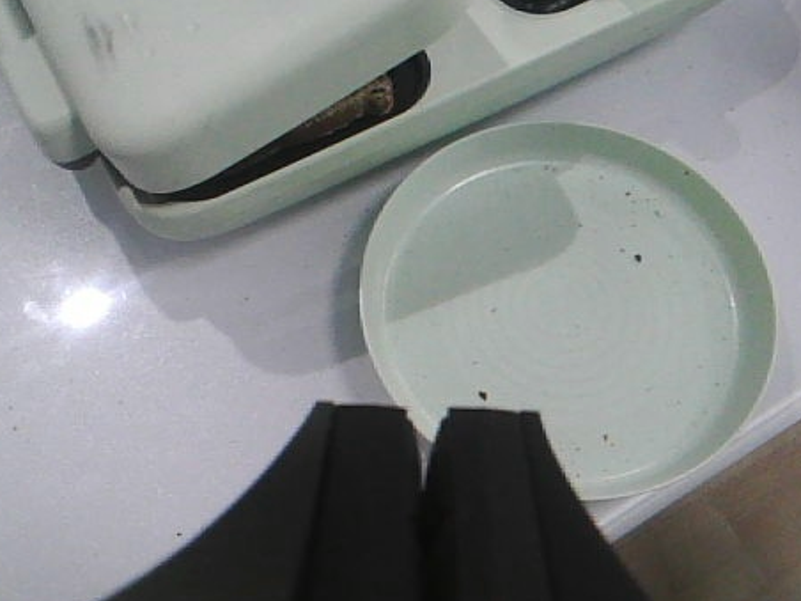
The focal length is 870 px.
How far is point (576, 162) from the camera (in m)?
0.434
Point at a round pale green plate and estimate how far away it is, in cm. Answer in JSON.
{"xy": [559, 272], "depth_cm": 40.8}
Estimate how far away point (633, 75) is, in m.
0.467
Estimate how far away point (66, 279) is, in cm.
40.4
